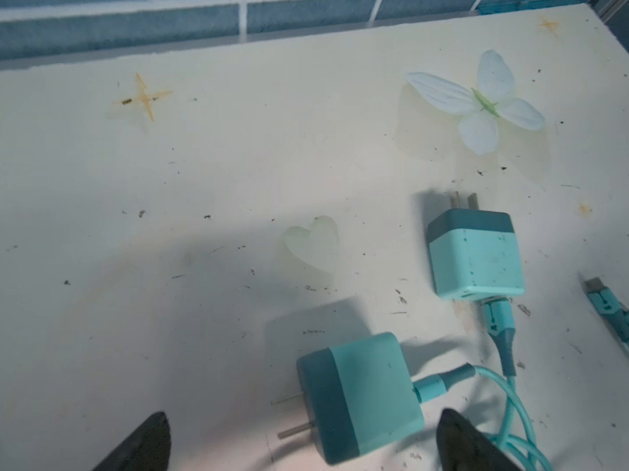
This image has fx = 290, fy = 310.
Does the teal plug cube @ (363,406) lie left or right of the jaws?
right
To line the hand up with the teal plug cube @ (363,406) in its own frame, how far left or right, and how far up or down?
27 mm right and 22 mm down
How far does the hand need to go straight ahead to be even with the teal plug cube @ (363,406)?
approx. 22 mm
